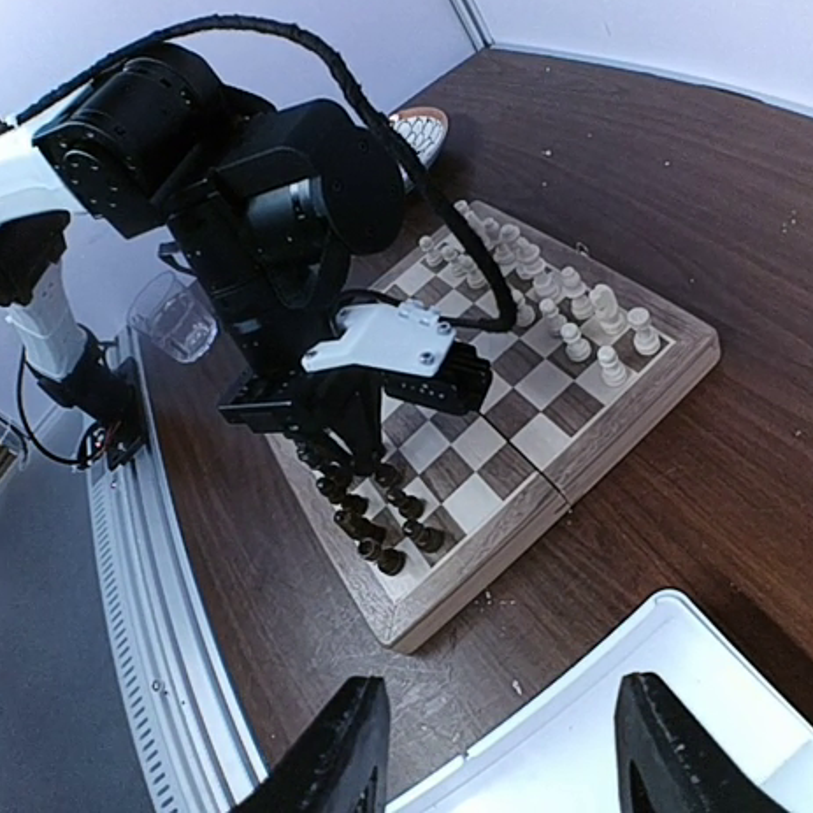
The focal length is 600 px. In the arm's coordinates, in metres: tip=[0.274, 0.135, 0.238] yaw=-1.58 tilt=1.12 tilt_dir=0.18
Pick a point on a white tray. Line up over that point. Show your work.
White tray: pixel (548, 759)
Going straight down, the gripper lands at: (666, 749)
Offset right in the picture: about -0.064 m
Offset up in the picture: about 0.000 m
Picture right, in the arm's axes = (cos(yaw), sin(yaw)) = (cos(-1.58), sin(-1.58)) = (-0.009, -1.000)
Picture up, in the arm's axes = (-sin(yaw), cos(yaw)) = (1.000, -0.009)
Move = offset right * picture right + offset up * picture up = -0.064 * (-0.009, -1.000) + 0.000 * (1.000, -0.009) = (0.001, 0.064) m
New position = tip + move = (0.274, 0.135) + (0.001, 0.064) = (0.275, 0.199) m
Distance to move = sqrt(0.001^2 + 0.064^2) = 0.064 m
Lined up to begin with (within 0.02 m)? 0.064 >= 0.02, so no
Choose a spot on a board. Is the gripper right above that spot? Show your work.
Board: pixel (497, 471)
Going straight down, the gripper lands at: (666, 749)
Offset right in the picture: about -0.081 m
Offset up in the picture: about 0.173 m
Picture right, in the arm's axes = (cos(yaw), sin(yaw)) = (cos(-1.58), sin(-1.58)) = (-0.009, -1.000)
Picture up, in the arm's axes = (-sin(yaw), cos(yaw)) = (1.000, -0.009)
Move = offset right * picture right + offset up * picture up = -0.081 * (-0.009, -1.000) + 0.173 * (1.000, -0.009) = (0.174, 0.079) m
New position = tip + move = (0.274, 0.135) + (0.174, 0.079) = (0.448, 0.214) m
Distance to move = sqrt(0.174^2 + 0.079^2) = 0.191 m
Lined up (within 0.02 m)? 0.191 >= 0.02, so no
